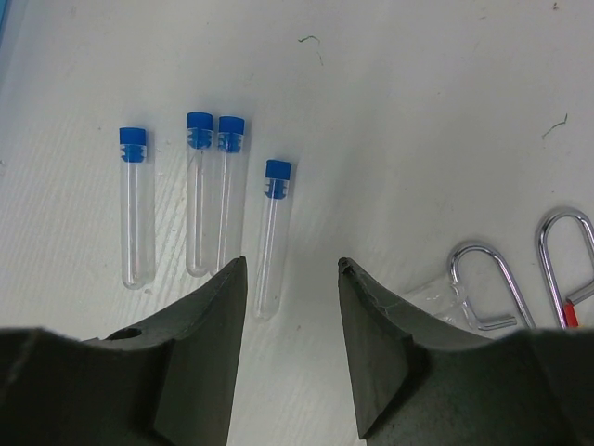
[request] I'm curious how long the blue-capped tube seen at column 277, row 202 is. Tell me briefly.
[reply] It's 3.4 inches long.
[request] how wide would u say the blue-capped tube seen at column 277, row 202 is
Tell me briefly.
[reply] It measures about 0.6 inches.
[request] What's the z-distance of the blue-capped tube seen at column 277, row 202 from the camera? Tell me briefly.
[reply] Maybe 7.6 inches.
